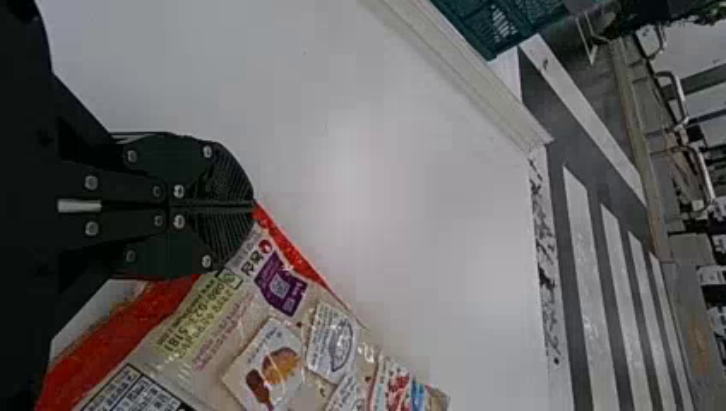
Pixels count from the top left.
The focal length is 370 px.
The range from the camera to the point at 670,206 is 611.9cm.
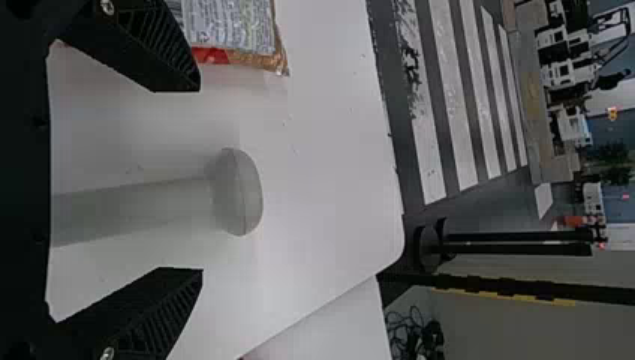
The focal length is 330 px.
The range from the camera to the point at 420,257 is 210.0cm.
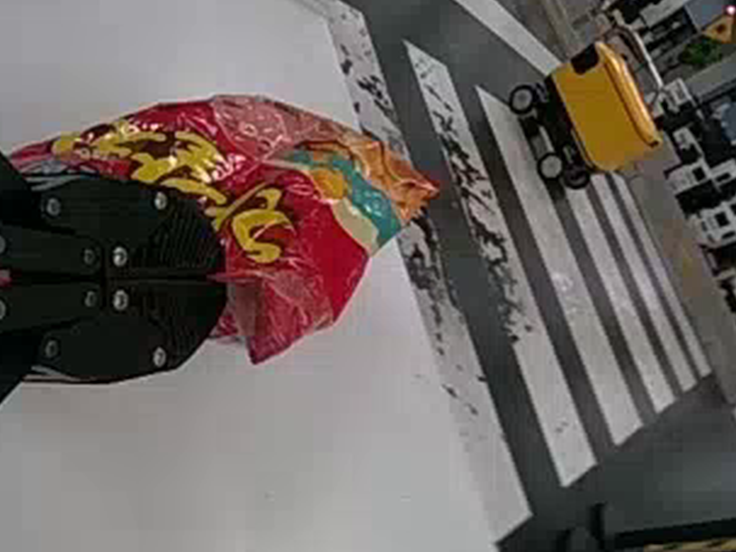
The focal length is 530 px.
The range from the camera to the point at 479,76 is 339.8cm.
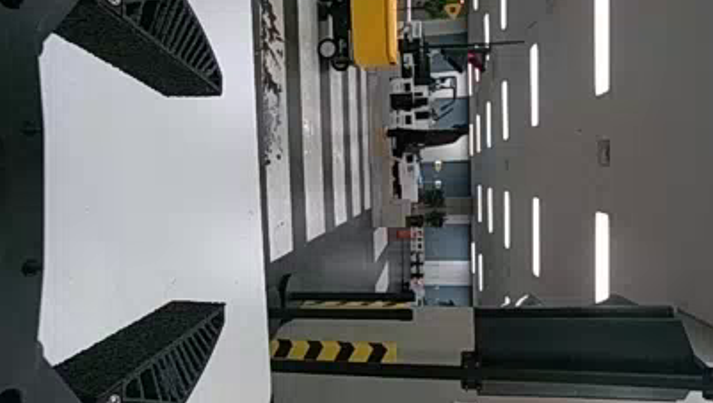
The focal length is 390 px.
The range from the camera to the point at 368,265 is 612.2cm.
